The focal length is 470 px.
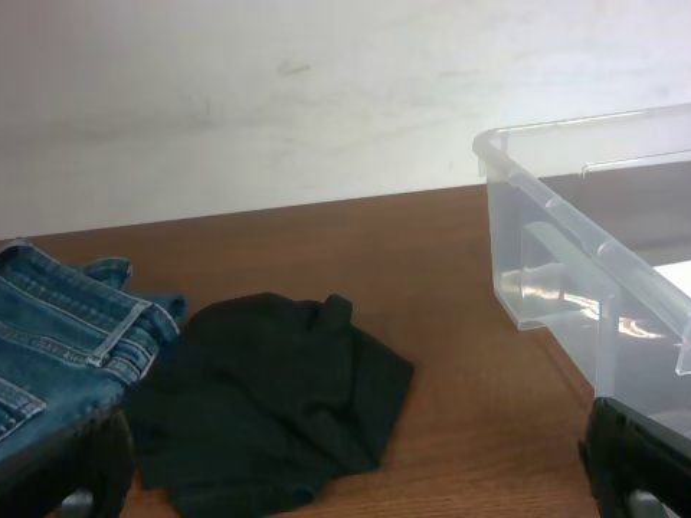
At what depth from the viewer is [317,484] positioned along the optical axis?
0.264m

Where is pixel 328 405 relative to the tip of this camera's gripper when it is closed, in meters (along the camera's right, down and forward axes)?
(-0.013, 0.056, 0.194)

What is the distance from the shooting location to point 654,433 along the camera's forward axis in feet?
0.241

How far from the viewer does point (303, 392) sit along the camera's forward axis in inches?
11.60

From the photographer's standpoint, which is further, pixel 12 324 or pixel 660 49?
pixel 660 49

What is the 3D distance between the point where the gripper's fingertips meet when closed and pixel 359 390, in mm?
211

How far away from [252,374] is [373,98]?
1.256ft

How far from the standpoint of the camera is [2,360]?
343 millimetres

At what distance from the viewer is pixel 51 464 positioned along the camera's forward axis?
0.238 ft

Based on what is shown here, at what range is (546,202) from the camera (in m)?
0.250

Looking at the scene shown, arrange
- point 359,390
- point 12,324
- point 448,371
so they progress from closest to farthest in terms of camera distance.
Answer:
point 359,390 → point 448,371 → point 12,324

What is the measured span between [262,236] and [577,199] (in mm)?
341

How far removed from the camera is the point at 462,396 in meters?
0.316

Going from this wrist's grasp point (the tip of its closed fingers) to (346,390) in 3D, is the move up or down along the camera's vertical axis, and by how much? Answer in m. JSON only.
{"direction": "down", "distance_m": 0.050}

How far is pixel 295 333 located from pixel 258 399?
5.1 cm

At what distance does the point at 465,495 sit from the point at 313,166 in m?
0.441

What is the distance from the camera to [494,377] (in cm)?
32.6

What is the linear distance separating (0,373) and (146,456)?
0.136m

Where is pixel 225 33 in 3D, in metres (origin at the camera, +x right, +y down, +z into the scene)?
(-0.133, -0.251, 0.524)

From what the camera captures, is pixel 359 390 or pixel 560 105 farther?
pixel 560 105

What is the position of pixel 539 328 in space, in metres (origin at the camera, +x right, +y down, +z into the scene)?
(0.153, 0.055, 0.364)

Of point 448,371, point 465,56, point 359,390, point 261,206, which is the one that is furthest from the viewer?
point 261,206

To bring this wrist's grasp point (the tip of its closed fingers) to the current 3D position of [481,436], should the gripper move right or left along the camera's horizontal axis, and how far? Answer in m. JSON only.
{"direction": "right", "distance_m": 0.082}

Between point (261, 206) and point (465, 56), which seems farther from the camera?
point (261, 206)

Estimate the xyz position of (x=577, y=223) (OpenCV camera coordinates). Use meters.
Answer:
(0.112, -0.017, 0.221)

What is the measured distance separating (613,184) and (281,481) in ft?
1.146

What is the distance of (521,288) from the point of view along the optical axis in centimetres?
35.9
